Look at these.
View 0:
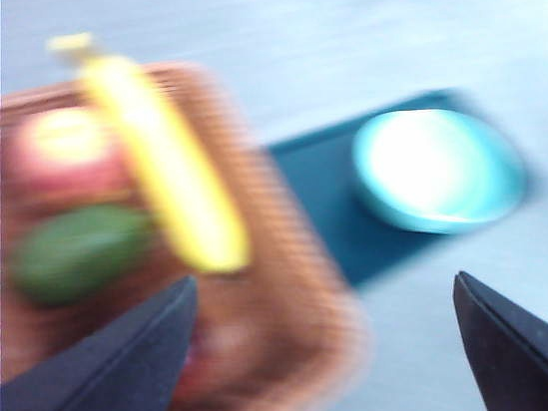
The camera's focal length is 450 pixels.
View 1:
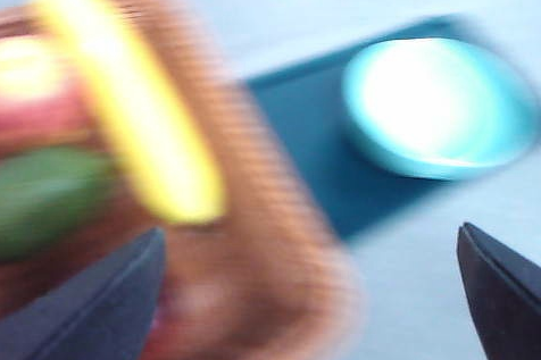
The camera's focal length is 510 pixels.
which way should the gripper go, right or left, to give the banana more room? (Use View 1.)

right

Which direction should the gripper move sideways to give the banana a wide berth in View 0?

right

